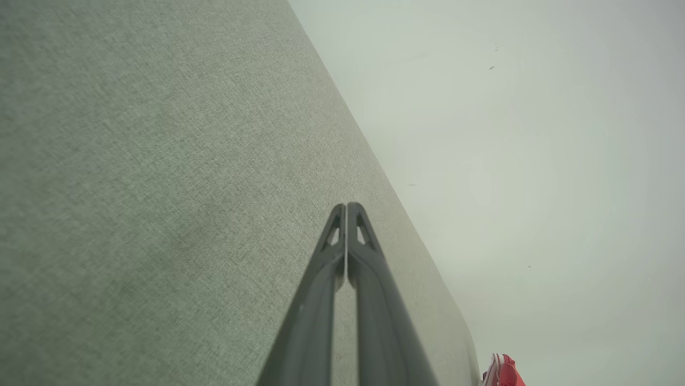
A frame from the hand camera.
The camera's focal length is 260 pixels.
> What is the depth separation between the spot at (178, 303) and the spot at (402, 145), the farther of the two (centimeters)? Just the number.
47.4
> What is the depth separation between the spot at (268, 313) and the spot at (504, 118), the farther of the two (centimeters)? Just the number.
36.3
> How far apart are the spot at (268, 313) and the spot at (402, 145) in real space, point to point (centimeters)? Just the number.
51.7
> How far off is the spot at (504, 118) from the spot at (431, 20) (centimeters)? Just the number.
24.9
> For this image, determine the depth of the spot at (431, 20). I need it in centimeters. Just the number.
47.9
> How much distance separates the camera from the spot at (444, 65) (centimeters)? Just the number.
51.3
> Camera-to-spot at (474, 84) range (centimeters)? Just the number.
52.2
